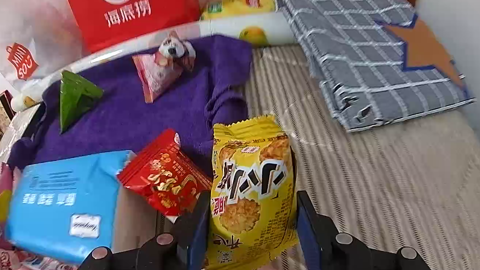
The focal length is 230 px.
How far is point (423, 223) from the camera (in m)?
0.142
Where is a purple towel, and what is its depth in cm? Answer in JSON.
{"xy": [108, 121], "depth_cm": 24.5}
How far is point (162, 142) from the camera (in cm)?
15.1
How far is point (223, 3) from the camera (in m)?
0.356
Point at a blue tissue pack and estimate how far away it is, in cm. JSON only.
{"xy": [69, 207], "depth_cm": 10.9}
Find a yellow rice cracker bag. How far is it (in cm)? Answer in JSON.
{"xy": [252, 225], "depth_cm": 8.9}
